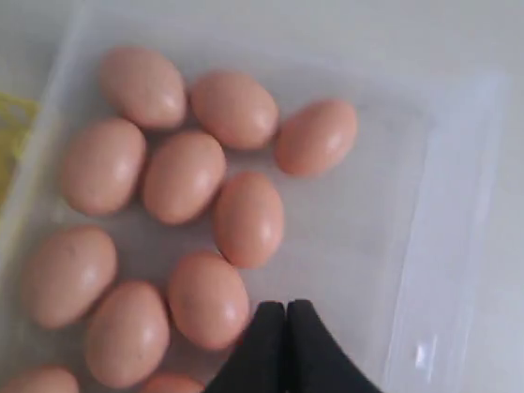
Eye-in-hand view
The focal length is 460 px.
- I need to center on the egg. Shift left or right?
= left
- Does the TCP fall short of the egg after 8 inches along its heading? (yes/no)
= No.
